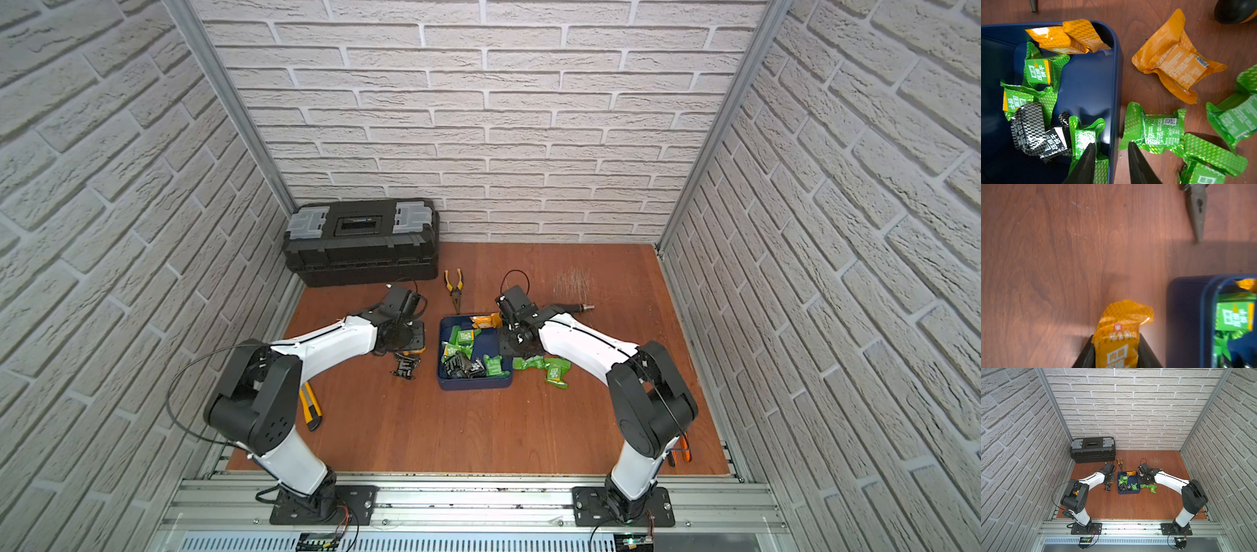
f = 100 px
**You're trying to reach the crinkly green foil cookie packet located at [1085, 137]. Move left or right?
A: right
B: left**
B: left

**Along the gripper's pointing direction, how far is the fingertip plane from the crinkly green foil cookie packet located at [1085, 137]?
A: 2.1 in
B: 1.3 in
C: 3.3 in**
B: 1.3 in

